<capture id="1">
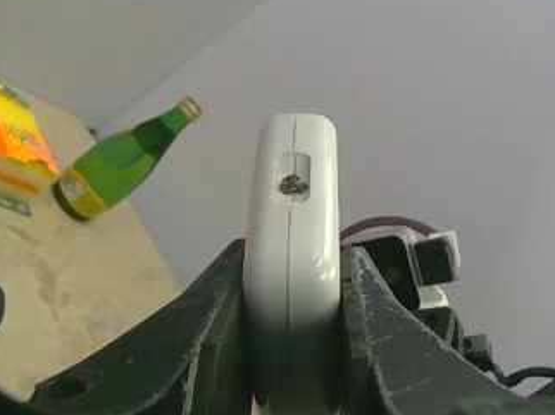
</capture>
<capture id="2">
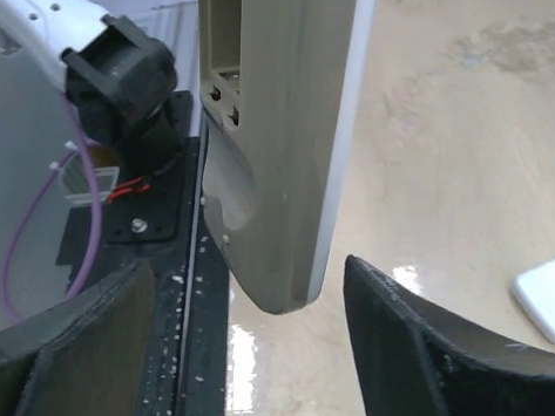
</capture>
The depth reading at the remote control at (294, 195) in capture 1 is 13 centimetres.
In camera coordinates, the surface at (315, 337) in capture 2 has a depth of 35 centimetres.
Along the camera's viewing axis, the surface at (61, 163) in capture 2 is 49 centimetres out.
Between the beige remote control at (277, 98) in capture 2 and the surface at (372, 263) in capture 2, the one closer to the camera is the beige remote control at (277, 98) in capture 2.
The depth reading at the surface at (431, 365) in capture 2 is 8 centimetres.
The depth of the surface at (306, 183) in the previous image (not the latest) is 13 centimetres.
